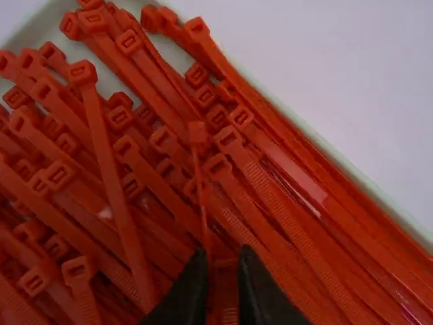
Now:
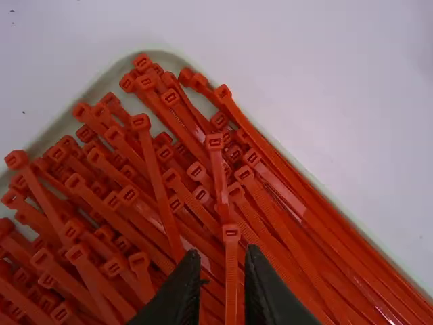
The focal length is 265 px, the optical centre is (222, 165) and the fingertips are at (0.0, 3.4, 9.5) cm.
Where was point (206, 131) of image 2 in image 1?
[180, 90]
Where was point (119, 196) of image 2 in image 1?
[42, 177]
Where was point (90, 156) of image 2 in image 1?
[12, 122]
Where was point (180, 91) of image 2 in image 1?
[141, 35]
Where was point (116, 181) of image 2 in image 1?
[48, 156]
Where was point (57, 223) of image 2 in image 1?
out of view
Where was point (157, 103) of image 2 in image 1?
[112, 52]
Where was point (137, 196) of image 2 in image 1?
[71, 177]
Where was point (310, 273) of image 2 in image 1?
[332, 283]
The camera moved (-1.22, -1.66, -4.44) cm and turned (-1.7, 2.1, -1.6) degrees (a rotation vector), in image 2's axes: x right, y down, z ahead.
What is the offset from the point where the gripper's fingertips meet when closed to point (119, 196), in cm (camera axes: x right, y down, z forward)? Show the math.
Same point in image 1: (42, 177)
Lens distortion: small
With the camera's turn undone = (42, 177) rotated by (1.7, -2.1, 1.6) degrees = (27, 164)
Parallax in x = 27 − 119 = -92 px
Pixels from centre = 27 − 222 = -195 px
Depth = (focal length × move right − pixels from centre × move ahead) ÷ parallax = (265 × (-1.22) − (-195) × (-4.44)) ÷ (-92) = (-323.3 − 865.8) ÷ (-92) = -1189.1 ÷ (-92) = 12.9 cm
Right of the camera = (x − centre x) × depth ÷ focal length = (119 − 222) × 12.9 ÷ 265 = -5.0 cm
Down from the camera = (y − centre y) × depth ÷ focal length = (196 − 165) × 12.9 ÷ 265 = 1.5 cm
Offset = (right, down, depth) − fingertips = (-5.0, 1.5, 12.9) − (0.0, 3.4, 9.5) = (-5.0, -1.9, 3.4) cm
Between the fingers? no
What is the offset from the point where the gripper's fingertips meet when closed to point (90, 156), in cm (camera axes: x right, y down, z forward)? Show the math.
Same point in image 1: (12, 122)
Lens distortion: small
With the camera's turn undone = (12, 122) rotated by (1.7, -2.1, 1.6) degrees = (-4, 106)
Parallax in x = -4 − 90 = -94 px
Pixels from centre = -4 − 222 = -226 px
Depth = (focal length × move right − pixels from centre × move ahead) ÷ parallax = (265 × (-1.22) − (-226) × (-4.44)) ÷ (-94) = (-323.3 − 1003.44) ÷ (-94) = -1326.74 ÷ (-94) = 14.1 cm
Right of the camera = (x − centre x) × depth ÷ focal length = (90 − 222) × 14.1 ÷ 265 = -7.0 cm
Down from the camera = (y − centre y) × depth ÷ focal length = (156 − 165) × 14.1 ÷ 265 = -0.5 cm
Offset = (right, down, depth) − fingertips = (-7.0, -0.5, 14.1) − (0.0, 3.4, 9.5) = (-7.0, -3.9, 4.6) cm
Between the fingers? no
